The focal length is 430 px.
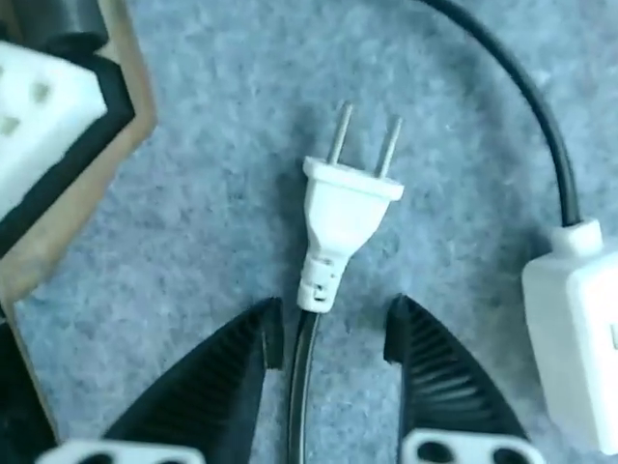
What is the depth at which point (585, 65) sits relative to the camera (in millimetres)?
107

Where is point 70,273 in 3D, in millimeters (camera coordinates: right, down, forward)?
(-65, 11, 114)

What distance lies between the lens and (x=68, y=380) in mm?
118

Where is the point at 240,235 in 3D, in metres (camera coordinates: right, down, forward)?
(-0.021, 0.001, 0.113)

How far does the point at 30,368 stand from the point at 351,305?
0.289ft

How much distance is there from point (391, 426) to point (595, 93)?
103 mm

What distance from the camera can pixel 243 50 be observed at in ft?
0.347

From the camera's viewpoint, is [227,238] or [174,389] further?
[227,238]

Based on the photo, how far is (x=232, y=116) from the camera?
0.108 m

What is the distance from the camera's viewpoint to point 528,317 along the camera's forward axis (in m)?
0.121

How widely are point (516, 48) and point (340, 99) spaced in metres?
0.044

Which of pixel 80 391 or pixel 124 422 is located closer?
pixel 124 422

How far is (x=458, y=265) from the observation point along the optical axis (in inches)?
4.63

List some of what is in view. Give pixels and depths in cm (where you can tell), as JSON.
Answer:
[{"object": "white outlet block", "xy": [578, 338]}, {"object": "loose white two-prong plug", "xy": [347, 207], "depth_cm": 10.6}]

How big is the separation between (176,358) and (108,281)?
0.088 feet

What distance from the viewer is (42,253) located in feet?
0.370

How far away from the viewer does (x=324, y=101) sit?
109 millimetres
